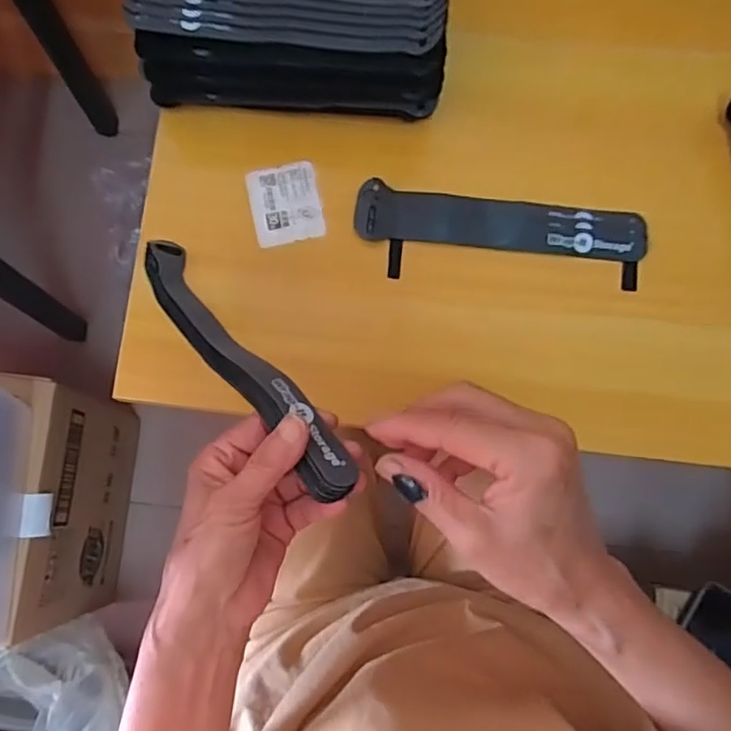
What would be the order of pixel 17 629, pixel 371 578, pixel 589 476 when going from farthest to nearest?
pixel 589 476 > pixel 17 629 > pixel 371 578

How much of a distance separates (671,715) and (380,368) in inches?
10.52

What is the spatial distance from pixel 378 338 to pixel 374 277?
4.4 centimetres

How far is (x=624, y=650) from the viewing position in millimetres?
269

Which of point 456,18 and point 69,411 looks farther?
point 69,411

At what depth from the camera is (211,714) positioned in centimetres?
28.3

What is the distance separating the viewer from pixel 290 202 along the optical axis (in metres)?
0.45

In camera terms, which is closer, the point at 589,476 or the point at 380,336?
the point at 380,336

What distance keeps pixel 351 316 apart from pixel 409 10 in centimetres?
19.3

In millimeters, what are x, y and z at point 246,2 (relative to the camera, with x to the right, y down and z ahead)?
(-78, -229, 402)

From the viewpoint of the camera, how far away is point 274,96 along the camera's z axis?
17.42 inches

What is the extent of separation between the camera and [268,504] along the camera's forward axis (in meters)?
0.32

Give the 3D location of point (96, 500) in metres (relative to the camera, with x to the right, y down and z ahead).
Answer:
(-0.352, 0.176, 0.746)

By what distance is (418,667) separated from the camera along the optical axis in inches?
13.54

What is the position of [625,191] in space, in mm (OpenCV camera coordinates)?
(190, -127, 483)

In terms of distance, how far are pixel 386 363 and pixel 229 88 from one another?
0.22 meters

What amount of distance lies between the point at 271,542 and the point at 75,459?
46.9cm

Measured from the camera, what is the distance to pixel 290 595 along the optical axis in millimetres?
446

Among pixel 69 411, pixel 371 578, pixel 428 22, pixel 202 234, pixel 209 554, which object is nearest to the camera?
pixel 209 554

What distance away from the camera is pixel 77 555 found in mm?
698

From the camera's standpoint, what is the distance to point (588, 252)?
44.5 cm

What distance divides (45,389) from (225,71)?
388 mm

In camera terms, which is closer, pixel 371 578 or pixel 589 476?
pixel 371 578
